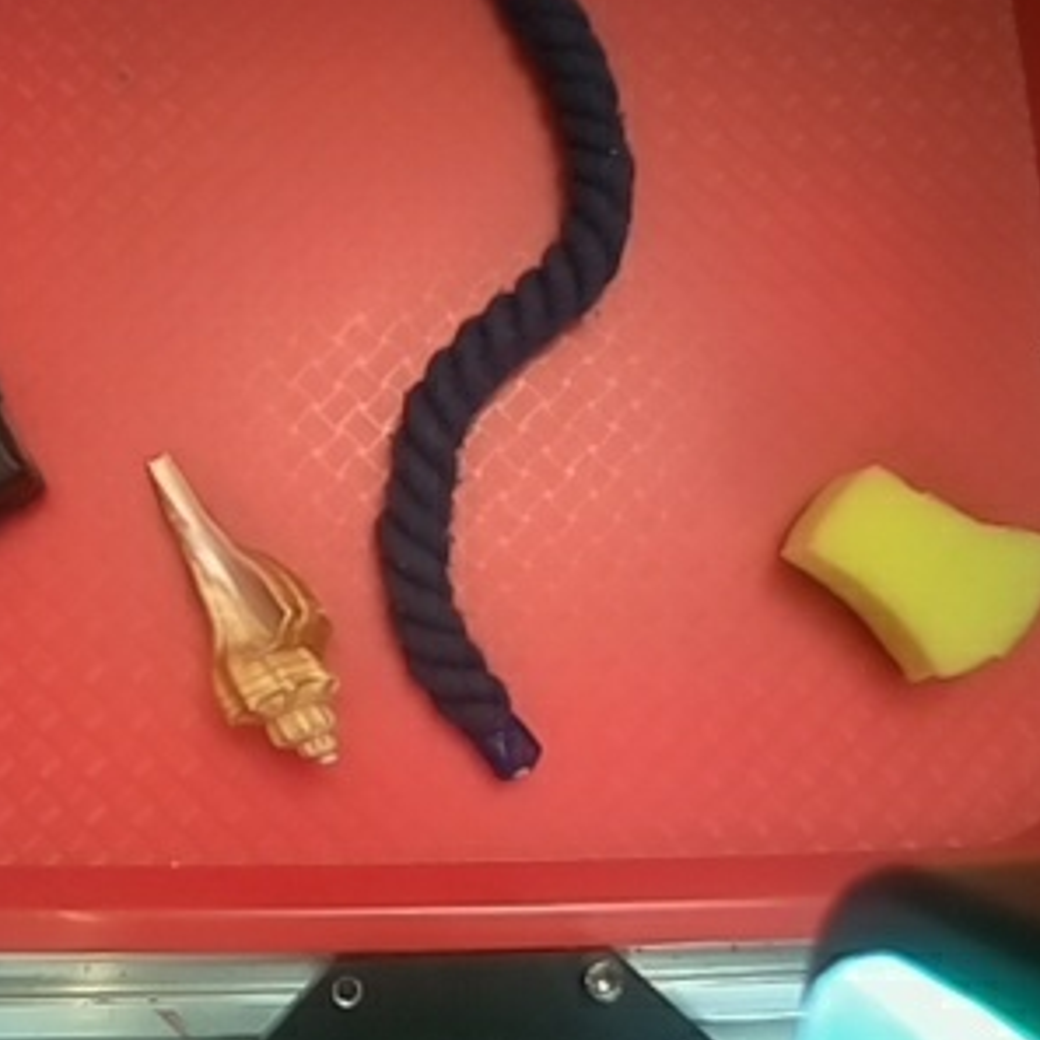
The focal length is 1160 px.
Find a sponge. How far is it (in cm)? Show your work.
Location: (922, 565)
Edge pixels: (790, 530), (1030, 627)
Span in the image = sqrt((1030 - 790)^2 + (627 - 530)^2) = 259 px
Physical span: about 5.9 cm
Distance from the camera = focal length * physical span / span in the image = 1160 * 5.9 / 259 = 26.4 cm
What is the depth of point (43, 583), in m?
0.293
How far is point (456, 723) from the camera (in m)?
0.283
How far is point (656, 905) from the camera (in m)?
0.272
